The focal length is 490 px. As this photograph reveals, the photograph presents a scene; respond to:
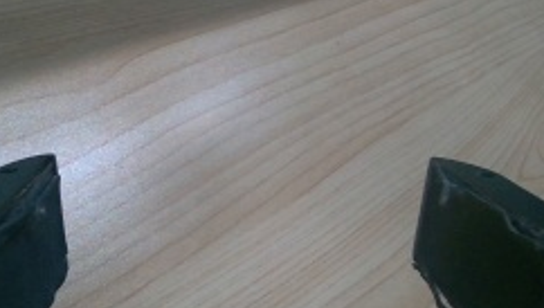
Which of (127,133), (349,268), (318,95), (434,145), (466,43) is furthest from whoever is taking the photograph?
(466,43)

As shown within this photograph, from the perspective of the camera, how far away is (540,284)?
7.6cm

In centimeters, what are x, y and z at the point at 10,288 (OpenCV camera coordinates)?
(-4.2, 2.2, 7.3)

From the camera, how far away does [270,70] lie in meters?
0.211

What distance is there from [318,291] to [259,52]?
102 mm

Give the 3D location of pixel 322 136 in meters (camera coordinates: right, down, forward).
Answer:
(0.020, -0.007, 0.209)

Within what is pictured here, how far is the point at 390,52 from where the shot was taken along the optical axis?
0.261 m

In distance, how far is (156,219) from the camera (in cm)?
15.4

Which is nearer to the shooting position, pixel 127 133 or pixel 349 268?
pixel 127 133

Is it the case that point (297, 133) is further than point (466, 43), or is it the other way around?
point (466, 43)

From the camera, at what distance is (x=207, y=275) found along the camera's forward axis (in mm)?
154

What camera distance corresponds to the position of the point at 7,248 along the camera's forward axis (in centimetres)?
7.2

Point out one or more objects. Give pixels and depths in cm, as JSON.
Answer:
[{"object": "table", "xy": [239, 93], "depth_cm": 19.6}]

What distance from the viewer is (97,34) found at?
173mm

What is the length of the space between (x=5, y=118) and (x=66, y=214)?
0.117 feet

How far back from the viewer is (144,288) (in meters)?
0.142

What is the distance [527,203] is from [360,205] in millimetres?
118

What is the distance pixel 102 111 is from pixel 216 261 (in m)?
0.064
